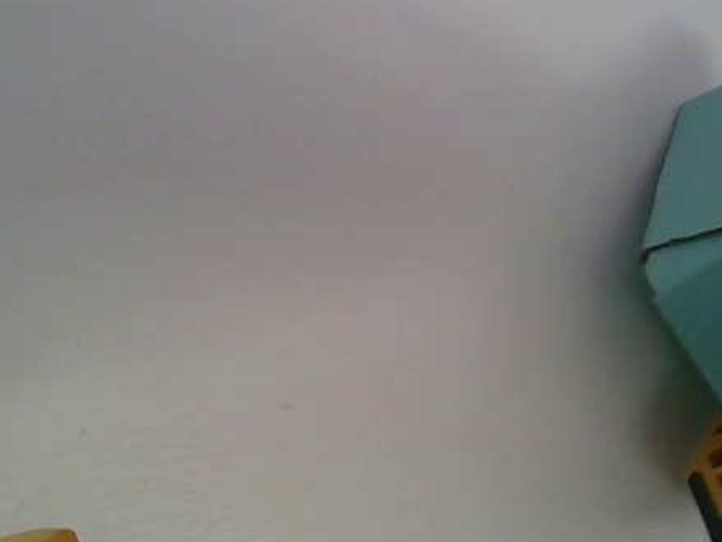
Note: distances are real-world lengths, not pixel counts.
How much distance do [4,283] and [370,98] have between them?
107mm

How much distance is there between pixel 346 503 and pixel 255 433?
0.110 ft

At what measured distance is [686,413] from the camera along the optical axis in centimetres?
26.1

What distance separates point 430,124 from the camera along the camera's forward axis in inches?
7.94

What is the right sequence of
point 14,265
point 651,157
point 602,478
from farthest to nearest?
point 651,157
point 602,478
point 14,265

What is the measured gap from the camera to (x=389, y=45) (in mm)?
196

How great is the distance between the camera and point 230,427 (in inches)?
6.24

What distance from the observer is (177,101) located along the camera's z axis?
0.16 meters

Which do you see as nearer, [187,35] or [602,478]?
[187,35]

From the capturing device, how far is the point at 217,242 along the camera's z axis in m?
0.16

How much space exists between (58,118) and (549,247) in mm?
155

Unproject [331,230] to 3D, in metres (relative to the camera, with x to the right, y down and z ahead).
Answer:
(-0.008, -0.011, 0.180)

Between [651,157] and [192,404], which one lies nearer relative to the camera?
[192,404]

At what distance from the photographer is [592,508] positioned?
0.22 metres

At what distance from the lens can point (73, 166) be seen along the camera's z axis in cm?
14.7

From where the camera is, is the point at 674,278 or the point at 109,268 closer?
the point at 109,268

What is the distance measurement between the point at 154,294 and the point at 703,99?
0.24m

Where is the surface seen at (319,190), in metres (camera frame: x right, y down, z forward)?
(-0.011, -0.021, 0.179)

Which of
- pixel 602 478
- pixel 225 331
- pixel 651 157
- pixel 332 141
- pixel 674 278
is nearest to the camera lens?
pixel 225 331

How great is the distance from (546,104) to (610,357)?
9.6cm

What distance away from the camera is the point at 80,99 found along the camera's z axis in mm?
149

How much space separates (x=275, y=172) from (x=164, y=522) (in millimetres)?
90

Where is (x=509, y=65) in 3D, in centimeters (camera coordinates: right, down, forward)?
(5.1, -7.0, 22.2)
